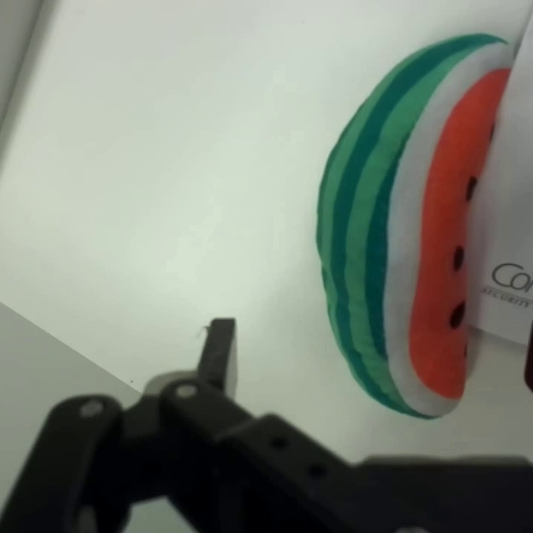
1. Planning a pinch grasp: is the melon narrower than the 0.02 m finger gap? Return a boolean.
False
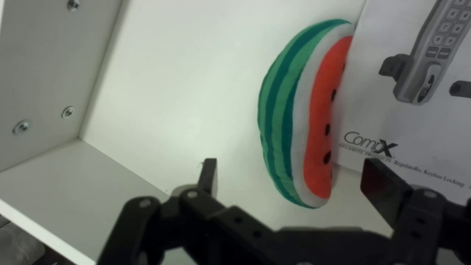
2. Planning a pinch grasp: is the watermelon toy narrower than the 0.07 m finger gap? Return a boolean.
True
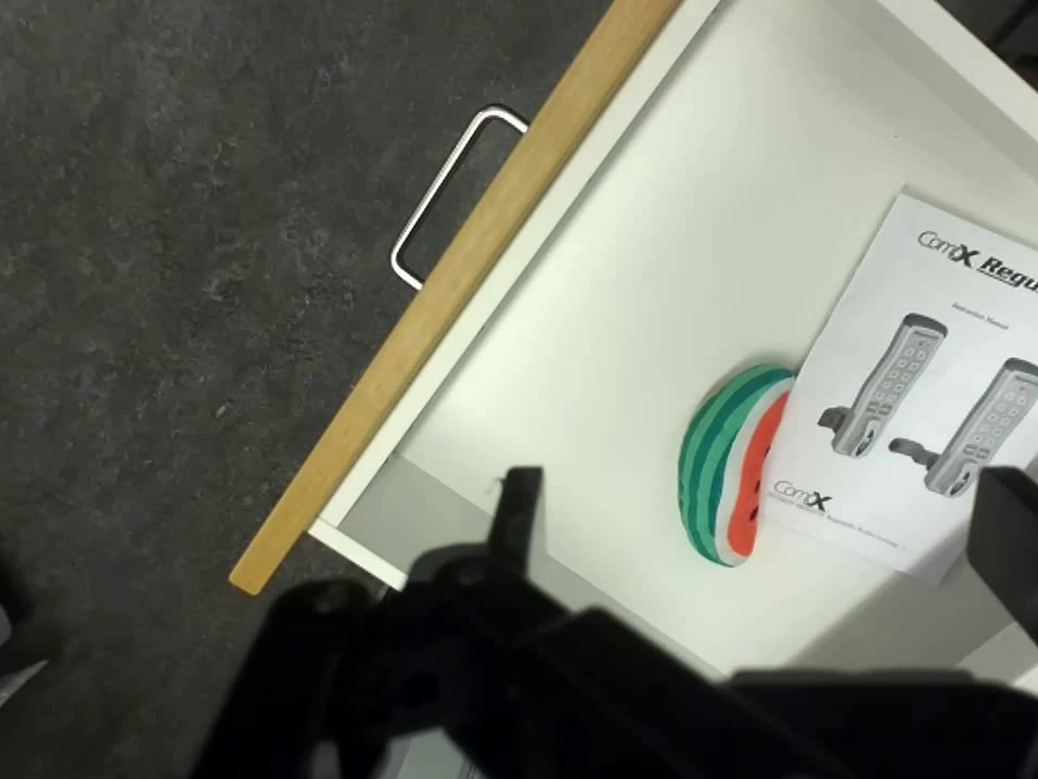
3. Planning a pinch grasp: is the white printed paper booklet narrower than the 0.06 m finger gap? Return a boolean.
False
